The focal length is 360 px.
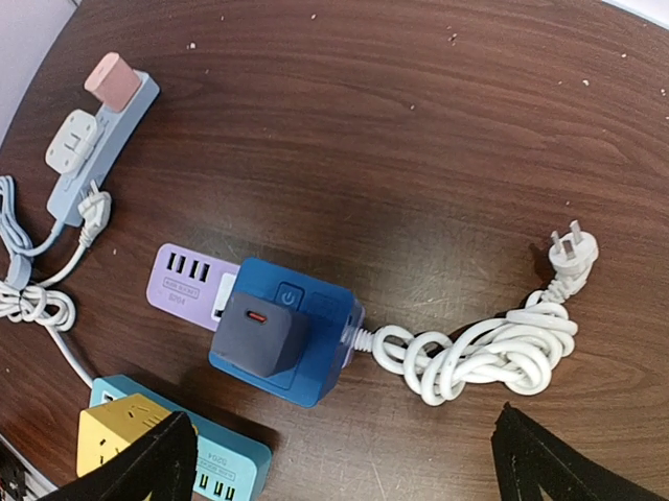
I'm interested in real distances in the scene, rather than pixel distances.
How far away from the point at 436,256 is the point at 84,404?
354mm

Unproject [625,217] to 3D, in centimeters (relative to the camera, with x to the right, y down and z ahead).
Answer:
(24.1, -2.6, 23.0)

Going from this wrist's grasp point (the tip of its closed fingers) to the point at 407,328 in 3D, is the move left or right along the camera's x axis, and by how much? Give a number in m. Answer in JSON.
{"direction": "right", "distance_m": 0.045}

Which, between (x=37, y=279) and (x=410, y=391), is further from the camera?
(x=37, y=279)

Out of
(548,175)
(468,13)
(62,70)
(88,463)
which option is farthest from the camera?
(62,70)

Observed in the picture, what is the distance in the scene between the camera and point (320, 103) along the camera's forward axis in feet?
0.94

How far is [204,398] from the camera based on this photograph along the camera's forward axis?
0.25 meters

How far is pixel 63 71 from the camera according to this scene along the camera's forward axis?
374mm

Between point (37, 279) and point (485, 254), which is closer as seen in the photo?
point (485, 254)

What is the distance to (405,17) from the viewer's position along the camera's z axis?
29.7 cm

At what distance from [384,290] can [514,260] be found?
100 millimetres

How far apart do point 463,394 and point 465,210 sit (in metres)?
0.13

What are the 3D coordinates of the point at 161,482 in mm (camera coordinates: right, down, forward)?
(-47, 62, 72)

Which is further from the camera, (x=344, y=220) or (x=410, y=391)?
(x=344, y=220)

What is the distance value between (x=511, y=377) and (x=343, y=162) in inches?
7.74

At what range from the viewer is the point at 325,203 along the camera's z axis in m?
0.27

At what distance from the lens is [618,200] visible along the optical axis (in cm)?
23.4

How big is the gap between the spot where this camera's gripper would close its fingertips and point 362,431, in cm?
15.8

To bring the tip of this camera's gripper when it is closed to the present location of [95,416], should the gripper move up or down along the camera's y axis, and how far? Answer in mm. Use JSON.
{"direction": "down", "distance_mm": 49}

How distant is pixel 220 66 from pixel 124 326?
26.8cm

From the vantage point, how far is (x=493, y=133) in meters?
0.26

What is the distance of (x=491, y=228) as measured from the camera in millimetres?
246

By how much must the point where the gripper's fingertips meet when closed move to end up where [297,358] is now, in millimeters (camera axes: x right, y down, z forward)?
(-20, -6, 60)

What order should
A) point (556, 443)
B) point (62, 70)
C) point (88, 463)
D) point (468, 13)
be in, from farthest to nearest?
point (62, 70)
point (468, 13)
point (88, 463)
point (556, 443)

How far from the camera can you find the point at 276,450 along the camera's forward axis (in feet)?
0.77

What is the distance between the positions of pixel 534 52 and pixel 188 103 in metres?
0.34

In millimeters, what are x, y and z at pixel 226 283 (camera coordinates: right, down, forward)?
(-77, 24, 234)
